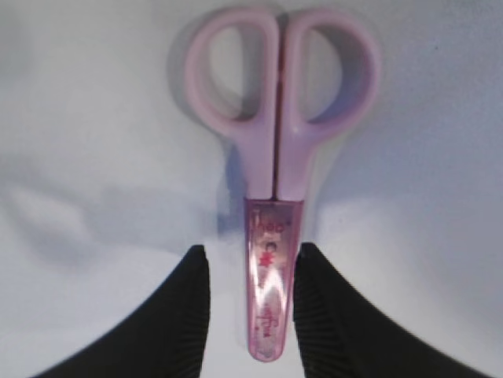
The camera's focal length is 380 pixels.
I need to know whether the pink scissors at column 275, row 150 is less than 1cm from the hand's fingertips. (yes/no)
No
